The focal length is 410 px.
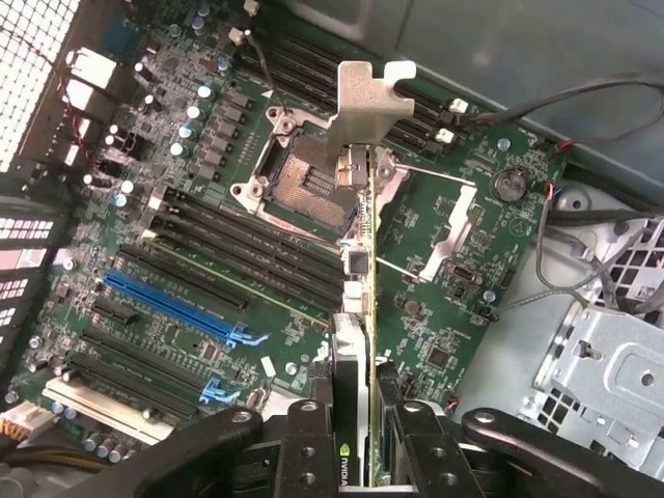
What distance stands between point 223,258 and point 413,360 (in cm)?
14.5

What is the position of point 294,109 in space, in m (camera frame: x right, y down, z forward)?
(-0.024, -0.095, 0.269)

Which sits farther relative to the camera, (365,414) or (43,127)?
(43,127)

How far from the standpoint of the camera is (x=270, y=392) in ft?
0.901

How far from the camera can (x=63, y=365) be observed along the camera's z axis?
0.269 meters

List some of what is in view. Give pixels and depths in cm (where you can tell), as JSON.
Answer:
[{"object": "open processor socket", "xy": [301, 182], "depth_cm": 26.8}, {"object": "gpu", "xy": [358, 276]}, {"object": "motherboard", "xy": [446, 343], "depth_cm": 27.5}, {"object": "silvery metal cage", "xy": [612, 379], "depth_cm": 19.4}]

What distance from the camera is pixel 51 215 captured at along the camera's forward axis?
0.256 meters

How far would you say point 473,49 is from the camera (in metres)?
0.218

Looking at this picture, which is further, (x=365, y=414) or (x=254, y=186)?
(x=254, y=186)

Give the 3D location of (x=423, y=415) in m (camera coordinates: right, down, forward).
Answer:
(0.024, 0.042, 0.107)

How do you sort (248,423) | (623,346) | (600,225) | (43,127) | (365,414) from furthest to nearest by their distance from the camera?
(600,225) > (43,127) > (623,346) > (365,414) > (248,423)

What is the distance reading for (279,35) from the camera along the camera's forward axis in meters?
0.265

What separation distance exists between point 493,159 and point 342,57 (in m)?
0.120

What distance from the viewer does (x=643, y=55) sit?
16.9cm

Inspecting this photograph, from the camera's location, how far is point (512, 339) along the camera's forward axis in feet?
0.964

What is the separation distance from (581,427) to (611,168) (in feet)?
0.558

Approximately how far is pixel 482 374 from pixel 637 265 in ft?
0.404

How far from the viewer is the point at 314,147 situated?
0.267m
